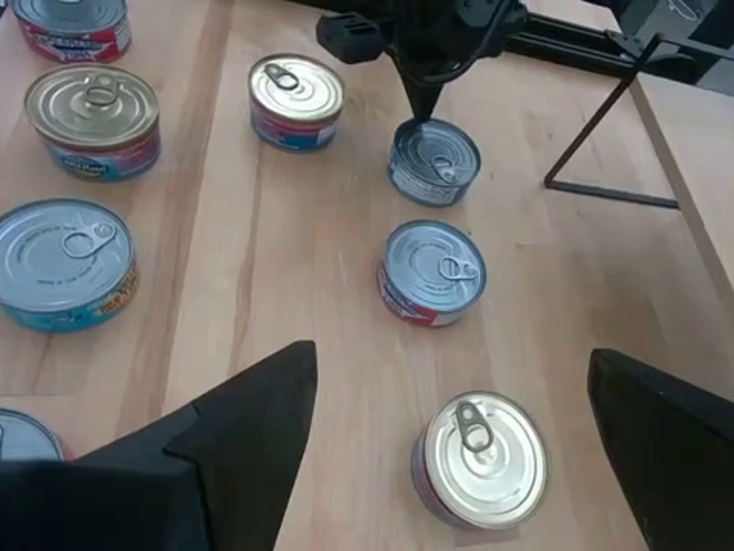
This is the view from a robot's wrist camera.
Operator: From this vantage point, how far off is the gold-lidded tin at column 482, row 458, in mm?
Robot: From the lens, the gold-lidded tin at column 482, row 458 is about 307 millimeters away.
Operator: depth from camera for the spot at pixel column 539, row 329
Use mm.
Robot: In this image, the depth of the spot at pixel column 539, row 329 is roughly 417 millimeters.
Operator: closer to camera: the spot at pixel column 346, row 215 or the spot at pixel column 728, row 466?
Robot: Of the spot at pixel column 346, row 215 and the spot at pixel column 728, row 466, the lower depth value goes to the spot at pixel column 728, row 466.
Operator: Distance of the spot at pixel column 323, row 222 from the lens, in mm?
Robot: The depth at the spot at pixel column 323, row 222 is 425 millimeters.
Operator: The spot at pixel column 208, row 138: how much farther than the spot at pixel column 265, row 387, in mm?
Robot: The spot at pixel column 208, row 138 sits deeper in the scene than the spot at pixel column 265, row 387, by 363 millimeters.
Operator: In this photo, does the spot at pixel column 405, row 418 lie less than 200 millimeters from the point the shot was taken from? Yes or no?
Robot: no
